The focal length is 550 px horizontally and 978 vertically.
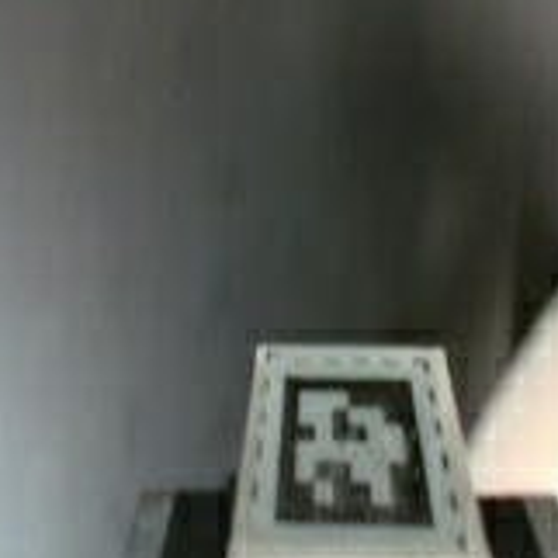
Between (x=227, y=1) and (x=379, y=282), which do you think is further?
(x=379, y=282)

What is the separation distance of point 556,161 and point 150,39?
0.487 feet

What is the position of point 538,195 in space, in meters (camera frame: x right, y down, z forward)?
(0.097, -0.018, 0.201)

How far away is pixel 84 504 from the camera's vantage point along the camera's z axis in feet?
0.76

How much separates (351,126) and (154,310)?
0.277 ft

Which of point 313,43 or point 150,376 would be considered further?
point 150,376

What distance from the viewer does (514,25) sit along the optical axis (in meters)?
0.19

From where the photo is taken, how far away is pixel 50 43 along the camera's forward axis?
190mm

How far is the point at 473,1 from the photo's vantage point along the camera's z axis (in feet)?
0.61

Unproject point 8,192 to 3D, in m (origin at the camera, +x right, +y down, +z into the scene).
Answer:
(-0.097, -0.018, 0.202)

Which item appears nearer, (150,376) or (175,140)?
(175,140)

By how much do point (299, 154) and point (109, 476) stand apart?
10.9 cm

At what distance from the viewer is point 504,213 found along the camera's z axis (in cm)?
20.2

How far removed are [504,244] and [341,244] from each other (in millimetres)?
62

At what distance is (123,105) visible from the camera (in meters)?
0.19

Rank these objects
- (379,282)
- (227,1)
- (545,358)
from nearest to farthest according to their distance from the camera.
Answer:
(545,358)
(227,1)
(379,282)

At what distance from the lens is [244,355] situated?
21.6 centimetres

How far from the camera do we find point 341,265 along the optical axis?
0.21 meters

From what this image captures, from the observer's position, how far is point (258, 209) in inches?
7.97

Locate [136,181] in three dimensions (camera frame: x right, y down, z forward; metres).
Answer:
(-0.051, -0.020, 0.201)

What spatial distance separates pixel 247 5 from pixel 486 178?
9.4 cm

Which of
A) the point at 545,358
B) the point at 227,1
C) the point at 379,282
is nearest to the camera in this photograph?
the point at 545,358

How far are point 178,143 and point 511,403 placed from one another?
0.12m
